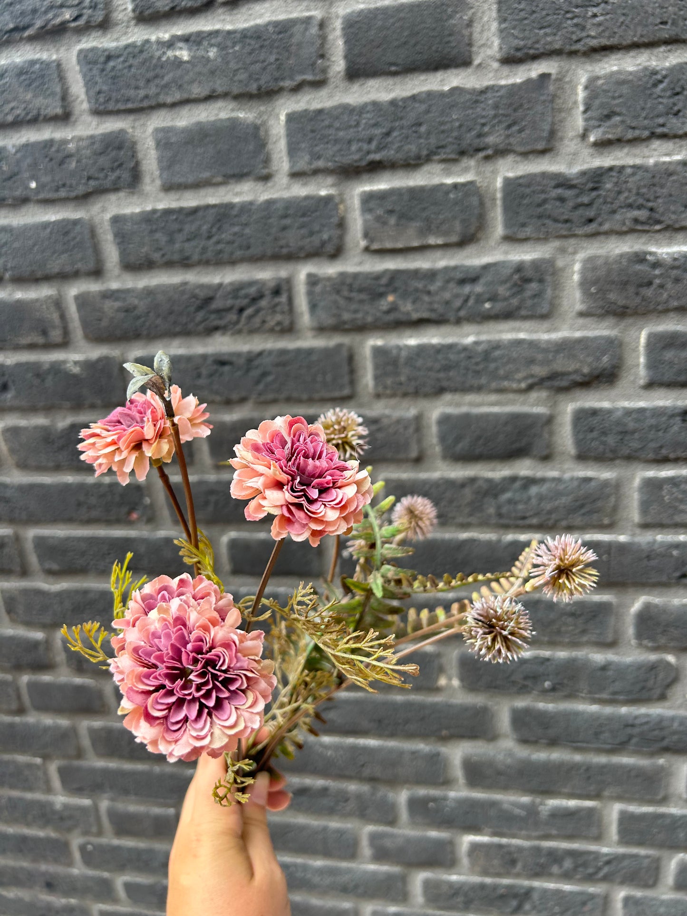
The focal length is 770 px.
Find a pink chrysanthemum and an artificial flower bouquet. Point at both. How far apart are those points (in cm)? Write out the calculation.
Pink chrysanthemum: at (188, 669), depth ~ 33.5 cm
Artificial flower bouquet: at (319, 627), depth ~ 38.2 cm
Difference in the image plane ~ 5.6 cm
Depth difference = 38.2 - 33.5 = 4.7 cm
Distance = sqrt(difference in the image plane**2 + depth difference**2) = sqrt(5.6**2 + 4.7**2) = 7.3 cm
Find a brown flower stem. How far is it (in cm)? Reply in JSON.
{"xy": [265, 581], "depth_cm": 38.0}
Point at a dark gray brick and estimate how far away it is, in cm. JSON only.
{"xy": [421, 126], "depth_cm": 52.1}
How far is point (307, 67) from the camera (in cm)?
52.3
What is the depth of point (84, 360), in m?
0.61
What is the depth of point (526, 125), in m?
0.51
